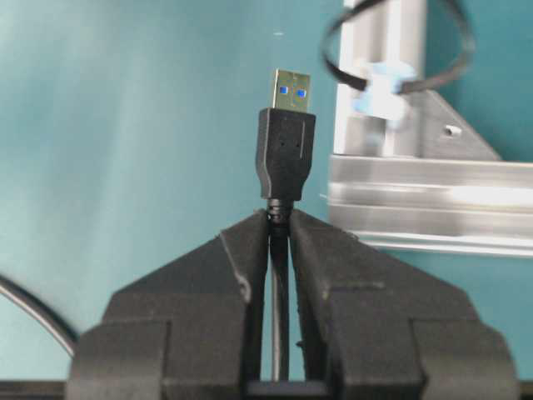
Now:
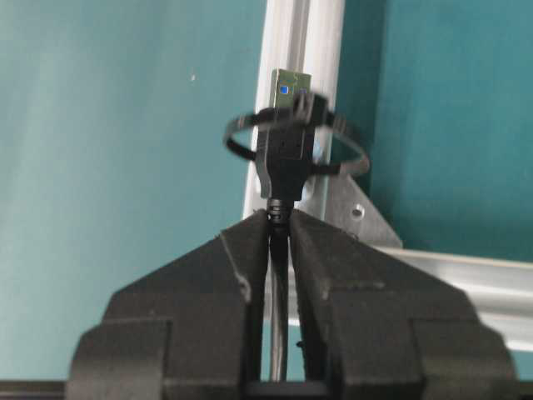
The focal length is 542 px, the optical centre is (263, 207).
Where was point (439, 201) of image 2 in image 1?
[528, 130]
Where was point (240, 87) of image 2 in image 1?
[322, 39]
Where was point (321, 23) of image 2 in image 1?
out of view
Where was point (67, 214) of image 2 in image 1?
[166, 163]
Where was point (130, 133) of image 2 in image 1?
[221, 87]
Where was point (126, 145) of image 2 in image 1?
[218, 98]
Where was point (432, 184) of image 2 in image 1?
[520, 114]
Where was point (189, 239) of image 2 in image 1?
hidden
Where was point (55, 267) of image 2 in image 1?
[156, 211]
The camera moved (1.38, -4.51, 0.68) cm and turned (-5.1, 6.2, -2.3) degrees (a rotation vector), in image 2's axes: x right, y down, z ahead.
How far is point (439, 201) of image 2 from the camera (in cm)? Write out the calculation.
In image 1: (528, 130)
Lens distortion: small
Without the rotation = (528, 130) rotated by (5.1, -6.2, 2.3) degrees = (466, 94)
Shift in y = 94 - 201 = -107 px
Pixels from centre = 94 - 207 = -113 px
Depth = (focal length · move down - pixels from centre · move ahead) / shift = (542 · (-4.51) - (-113) · 0.68) / (-107) = (-2444.42 - (-76.84)) / (-107) = -2367.58 / (-107) = 22.1 cm
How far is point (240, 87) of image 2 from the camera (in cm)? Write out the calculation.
In image 1: (322, 39)
Lens distortion: small
Without the rotation = (322, 39) rotated by (5.1, -6.2, 2.3) degrees = (272, -13)
Shift in y = -13 - 87 = -100 px
Pixels from centre = -13 - 207 = -220 px
Depth = (focal length · move down - pixels from centre · move ahead) / shift = (542 · (-4.51) - (-220) · 0.68) / (-100) = (-2444.42 - (-149.6)) / (-100) = -2294.82 / (-100) = 22.9 cm
